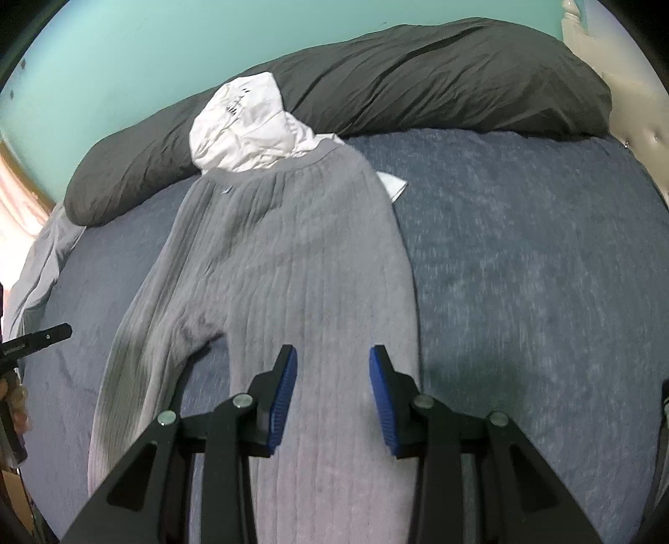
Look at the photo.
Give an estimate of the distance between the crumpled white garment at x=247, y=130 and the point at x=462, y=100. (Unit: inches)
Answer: 15.9 inches.
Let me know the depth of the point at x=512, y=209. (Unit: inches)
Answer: 10.9 inches.
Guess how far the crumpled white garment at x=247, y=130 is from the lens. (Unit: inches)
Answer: 15.7 inches.
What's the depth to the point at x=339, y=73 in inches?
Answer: 14.0 inches.
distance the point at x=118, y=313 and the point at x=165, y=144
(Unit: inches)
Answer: 15.4 inches.
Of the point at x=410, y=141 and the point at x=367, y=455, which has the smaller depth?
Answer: The point at x=367, y=455.
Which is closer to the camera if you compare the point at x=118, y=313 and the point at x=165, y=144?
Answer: The point at x=118, y=313.
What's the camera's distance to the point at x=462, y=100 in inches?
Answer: 12.9 inches.
